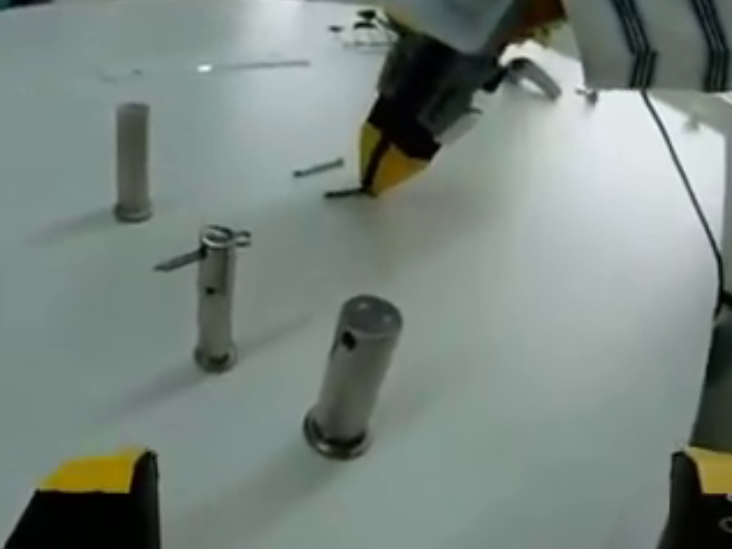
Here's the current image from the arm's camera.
The real-world width of the grey metal cylinder pin at [369, 325] is close to 0.019 m.
From the lens, the grey metal cylinder pin at [369, 325] is about 0.146 m away.
